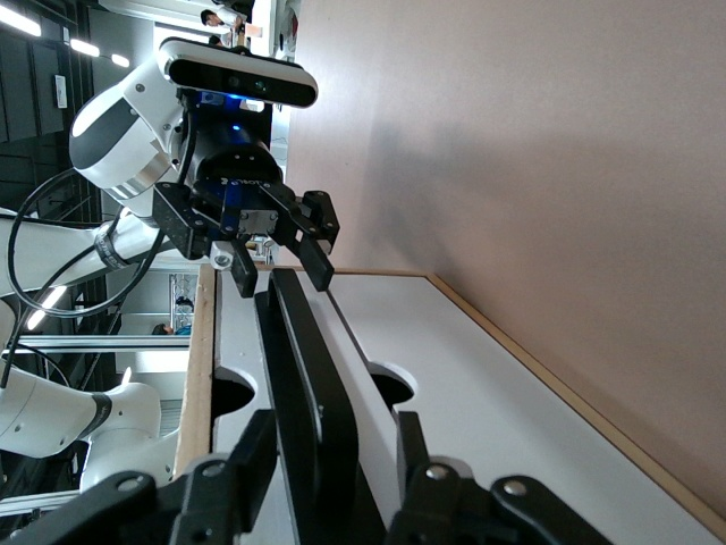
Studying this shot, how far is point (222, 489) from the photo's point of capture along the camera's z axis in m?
0.109

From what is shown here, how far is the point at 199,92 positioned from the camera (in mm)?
292

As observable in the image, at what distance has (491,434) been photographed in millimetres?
188

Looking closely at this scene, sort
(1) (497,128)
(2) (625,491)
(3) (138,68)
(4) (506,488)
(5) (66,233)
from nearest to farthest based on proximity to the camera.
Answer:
(4) (506,488), (2) (625,491), (1) (497,128), (3) (138,68), (5) (66,233)

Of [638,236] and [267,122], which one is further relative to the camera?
[267,122]

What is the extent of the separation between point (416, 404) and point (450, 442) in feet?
0.082

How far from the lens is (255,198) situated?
0.314 m

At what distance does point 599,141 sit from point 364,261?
380 mm

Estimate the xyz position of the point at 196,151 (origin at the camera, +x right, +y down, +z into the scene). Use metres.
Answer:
(-0.116, -0.084, 0.300)

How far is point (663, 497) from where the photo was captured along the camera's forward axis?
0.546 ft

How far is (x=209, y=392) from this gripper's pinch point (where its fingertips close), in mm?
64

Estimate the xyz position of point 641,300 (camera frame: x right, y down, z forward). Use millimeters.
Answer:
(129, 12, 203)

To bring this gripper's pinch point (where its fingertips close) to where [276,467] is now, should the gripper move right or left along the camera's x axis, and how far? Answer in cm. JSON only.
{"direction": "left", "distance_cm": 2.1}

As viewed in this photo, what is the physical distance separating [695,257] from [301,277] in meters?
0.229

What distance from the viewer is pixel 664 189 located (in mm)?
194

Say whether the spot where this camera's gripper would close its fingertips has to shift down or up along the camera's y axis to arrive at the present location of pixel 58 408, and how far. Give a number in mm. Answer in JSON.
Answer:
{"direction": "down", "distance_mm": 135}

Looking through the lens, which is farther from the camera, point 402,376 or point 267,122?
point 267,122

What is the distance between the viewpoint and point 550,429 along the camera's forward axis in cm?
19.6

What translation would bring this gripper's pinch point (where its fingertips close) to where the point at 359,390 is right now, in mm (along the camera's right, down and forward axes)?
(8, -6, 40)

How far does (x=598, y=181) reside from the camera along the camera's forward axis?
0.749 feet

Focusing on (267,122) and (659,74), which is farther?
(267,122)

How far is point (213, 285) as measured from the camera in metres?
0.295

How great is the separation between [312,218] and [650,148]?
0.212 m

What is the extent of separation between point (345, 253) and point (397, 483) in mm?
531

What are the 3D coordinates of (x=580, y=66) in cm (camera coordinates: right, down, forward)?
(11.9, -11.6, 24.2)

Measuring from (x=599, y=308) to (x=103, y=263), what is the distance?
1.909 ft

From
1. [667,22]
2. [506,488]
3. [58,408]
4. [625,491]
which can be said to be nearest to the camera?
[506,488]
